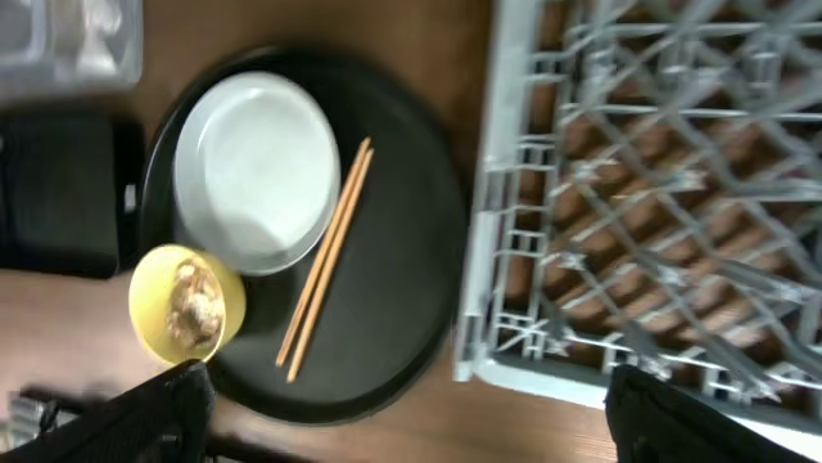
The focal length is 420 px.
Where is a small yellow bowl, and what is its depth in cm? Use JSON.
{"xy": [145, 302], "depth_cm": 43.3}
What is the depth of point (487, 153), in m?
0.246
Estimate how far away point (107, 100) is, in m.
0.481
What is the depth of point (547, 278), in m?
0.331
